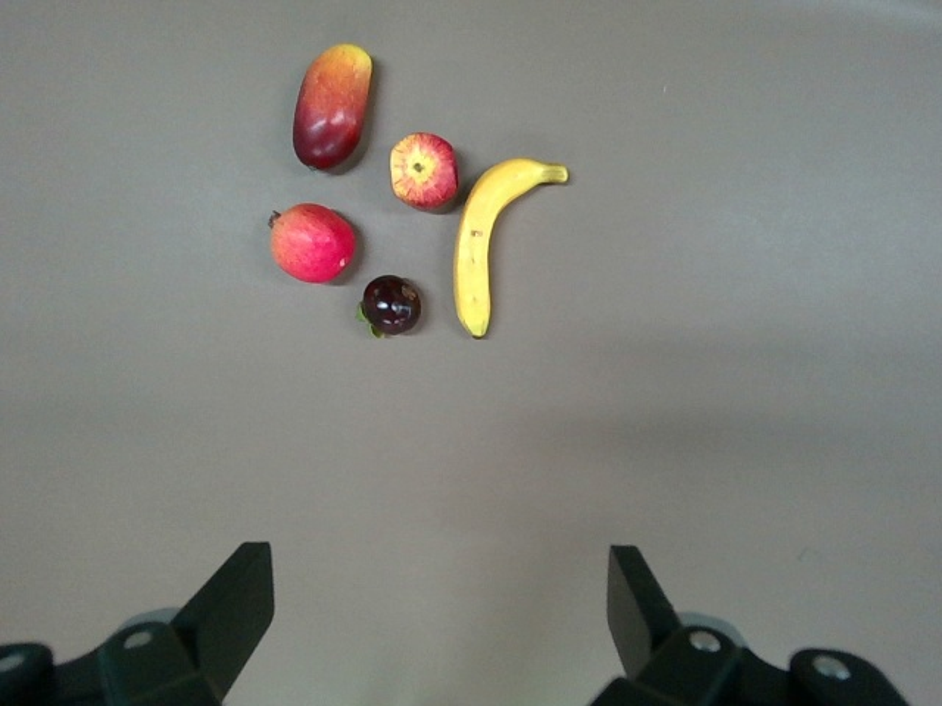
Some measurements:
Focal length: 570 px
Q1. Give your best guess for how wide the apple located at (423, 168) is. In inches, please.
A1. 2.4 in.

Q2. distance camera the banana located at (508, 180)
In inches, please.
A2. 22.0 in.

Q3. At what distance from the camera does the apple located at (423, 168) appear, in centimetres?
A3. 53.2 cm.

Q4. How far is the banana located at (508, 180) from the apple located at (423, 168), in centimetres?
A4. 8.5 cm.

